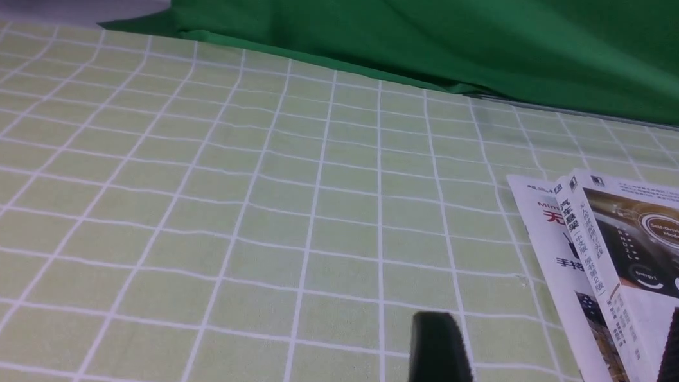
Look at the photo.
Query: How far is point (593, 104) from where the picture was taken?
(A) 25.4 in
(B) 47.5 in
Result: (A)
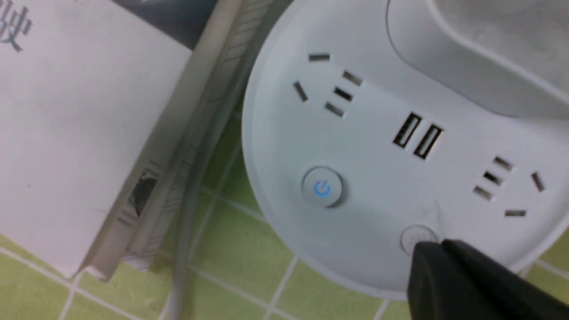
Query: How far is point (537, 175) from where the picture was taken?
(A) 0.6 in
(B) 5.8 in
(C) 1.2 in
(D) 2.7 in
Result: (B)
